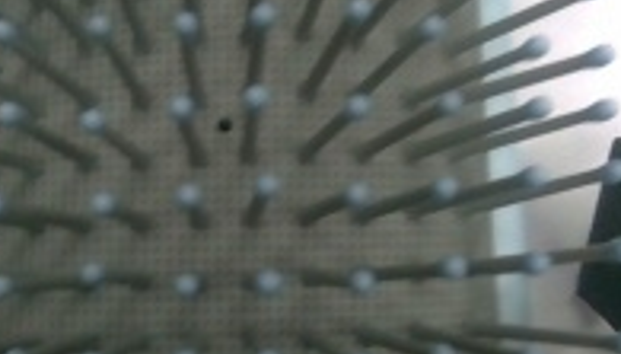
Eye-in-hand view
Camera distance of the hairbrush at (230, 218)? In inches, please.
The hairbrush at (230, 218) sits about 3.6 inches away.

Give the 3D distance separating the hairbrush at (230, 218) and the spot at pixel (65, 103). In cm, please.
Best guess: 2.8 centimetres.

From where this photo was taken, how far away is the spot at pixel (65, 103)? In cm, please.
It's roughly 9.2 centimetres from the lens.

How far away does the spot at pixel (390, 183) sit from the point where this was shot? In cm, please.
9.7 centimetres.

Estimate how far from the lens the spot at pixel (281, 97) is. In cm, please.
Approximately 9.6 centimetres.

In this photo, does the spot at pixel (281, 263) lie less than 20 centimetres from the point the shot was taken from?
yes

